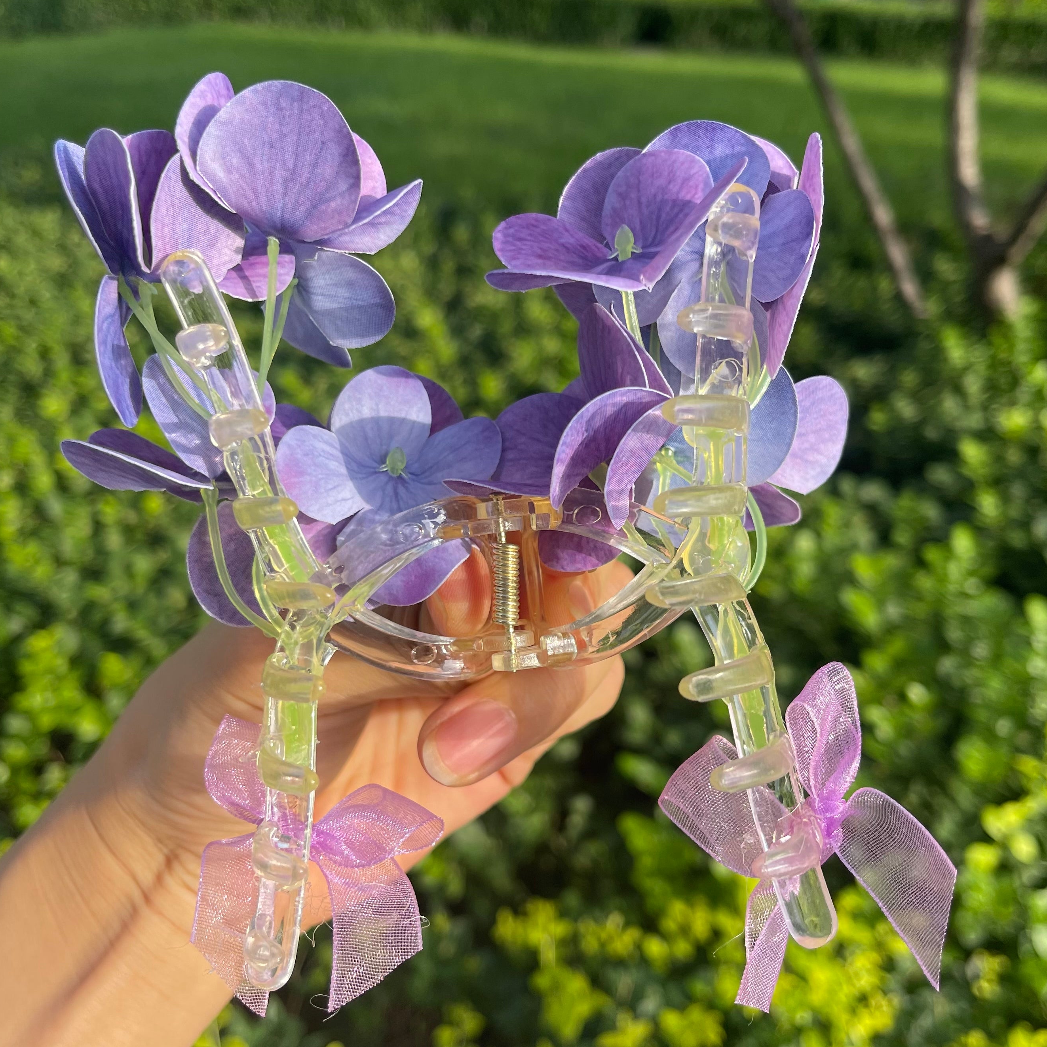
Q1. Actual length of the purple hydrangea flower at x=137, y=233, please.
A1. 4.5 centimetres.

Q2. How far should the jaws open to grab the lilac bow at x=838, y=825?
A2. 5.3 centimetres.

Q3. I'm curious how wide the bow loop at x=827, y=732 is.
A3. 1.2 centimetres.

